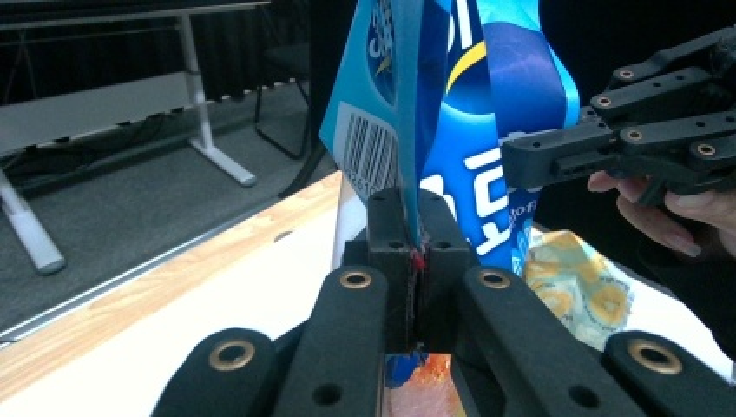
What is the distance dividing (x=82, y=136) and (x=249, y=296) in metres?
1.925

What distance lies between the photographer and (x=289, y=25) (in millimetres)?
2299

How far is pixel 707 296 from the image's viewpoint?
20.4cm

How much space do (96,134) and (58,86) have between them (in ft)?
1.152

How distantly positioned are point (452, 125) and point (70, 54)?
6.521 ft

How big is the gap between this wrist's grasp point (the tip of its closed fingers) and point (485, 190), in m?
0.048

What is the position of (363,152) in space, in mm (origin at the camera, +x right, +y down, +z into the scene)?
(-1, -21, 142)

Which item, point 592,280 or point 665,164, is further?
point 592,280

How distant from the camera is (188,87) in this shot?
164.3cm

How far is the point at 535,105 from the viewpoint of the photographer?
15.6cm

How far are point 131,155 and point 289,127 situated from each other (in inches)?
30.75

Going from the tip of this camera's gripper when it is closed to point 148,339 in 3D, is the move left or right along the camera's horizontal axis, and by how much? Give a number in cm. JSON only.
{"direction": "left", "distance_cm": 23.2}

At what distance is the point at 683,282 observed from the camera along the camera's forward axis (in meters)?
0.211

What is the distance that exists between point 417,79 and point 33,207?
1864mm

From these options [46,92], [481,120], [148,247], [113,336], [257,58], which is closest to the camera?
[481,120]

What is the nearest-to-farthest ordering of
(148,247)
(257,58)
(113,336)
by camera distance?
1. (113,336)
2. (148,247)
3. (257,58)

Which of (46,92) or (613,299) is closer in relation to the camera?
(613,299)

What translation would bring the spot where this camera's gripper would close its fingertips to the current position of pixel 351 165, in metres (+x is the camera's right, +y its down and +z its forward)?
(-0.017, -0.024, 0.047)

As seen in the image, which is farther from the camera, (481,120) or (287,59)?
(287,59)

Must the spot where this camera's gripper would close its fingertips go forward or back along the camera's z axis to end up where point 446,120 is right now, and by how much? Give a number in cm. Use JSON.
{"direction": "forward", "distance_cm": 2.0}

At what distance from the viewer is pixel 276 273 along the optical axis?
0.464 m

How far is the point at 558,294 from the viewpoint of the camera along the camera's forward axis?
39.4 centimetres

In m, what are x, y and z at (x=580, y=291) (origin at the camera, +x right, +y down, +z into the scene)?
(0.240, 0.093, 0.419)

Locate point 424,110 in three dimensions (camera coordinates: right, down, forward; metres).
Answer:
(0.013, -0.022, 0.084)

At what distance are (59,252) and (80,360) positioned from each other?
113.1cm

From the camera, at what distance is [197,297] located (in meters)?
0.424

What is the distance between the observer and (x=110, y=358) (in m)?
0.360
